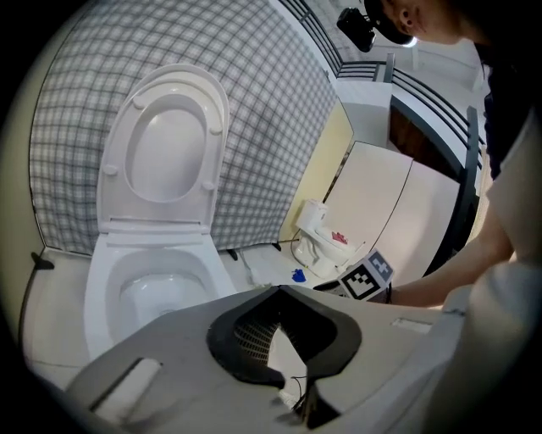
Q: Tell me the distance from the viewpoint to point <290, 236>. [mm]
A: 1563
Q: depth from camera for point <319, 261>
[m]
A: 1.249
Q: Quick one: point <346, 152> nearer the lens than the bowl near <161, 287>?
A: No.
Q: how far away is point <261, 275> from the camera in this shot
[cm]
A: 95.8
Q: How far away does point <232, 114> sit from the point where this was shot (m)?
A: 0.532
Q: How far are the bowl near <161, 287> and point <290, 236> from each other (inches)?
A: 54.1
